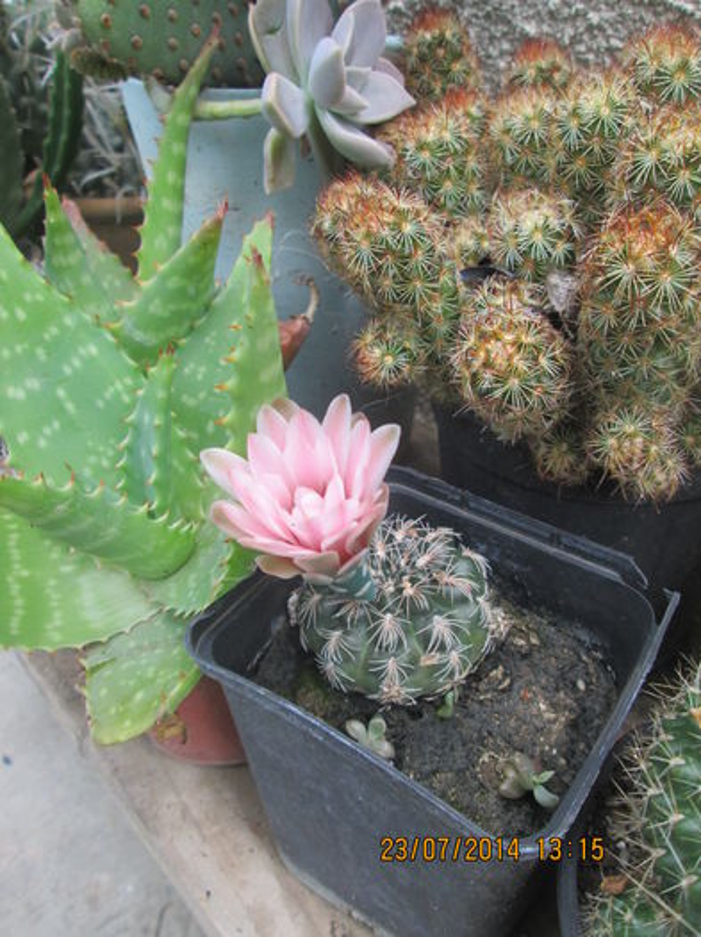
The 3D distance between the potted plant at <414, 670> and the succulent leaf at <170, 174> comes to 14.7 centimeters.
The distance between the camera and pixel <361, 248> comes out to 29.8 centimeters.
From the lens, the potted plant at <414, 670> is about 27.9 centimeters away.
The range from the camera to the gray plastic pot at <291, 243> is 38.6 centimeters.
In this image, the depth of the succulent leaf at <170, 174> is roughly 32.5 centimeters.
The depth of the terracotta pot at <200, 729> is 33.7 centimeters.
